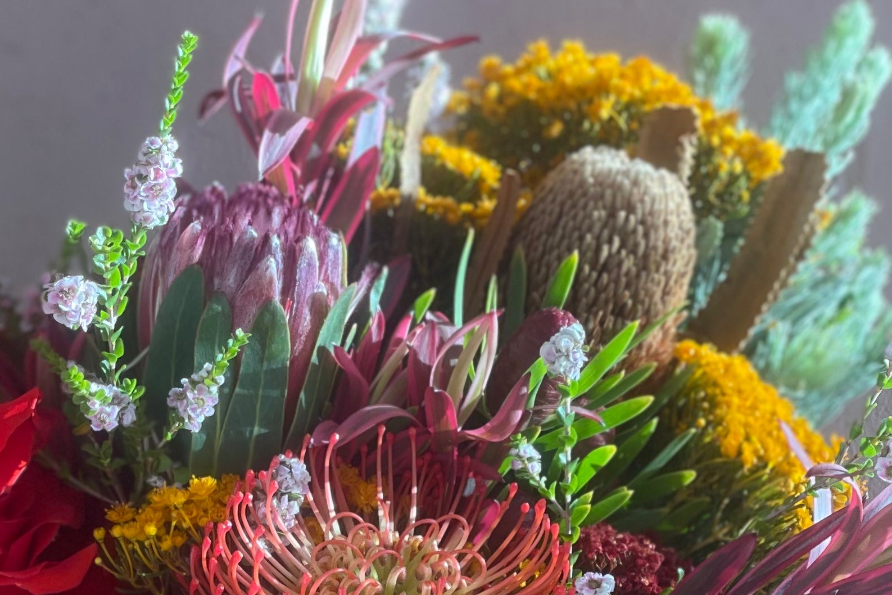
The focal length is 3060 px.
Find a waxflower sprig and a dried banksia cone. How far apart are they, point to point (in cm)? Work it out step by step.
Waxflower sprig: pixel (121, 266), depth ≈ 85.3 cm
Dried banksia cone: pixel (615, 243), depth ≈ 91.3 cm
Offset across the image ≈ 14.9 cm
Depth offset = 91.3 − 85.3 = 6.0 cm
Straight-line distance = √(offset across the image² + depth offset²) = √(14.9² + 6.0²) = 16.1 cm
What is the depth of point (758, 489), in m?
0.905
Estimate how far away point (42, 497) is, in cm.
90.9
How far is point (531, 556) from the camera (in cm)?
83.9
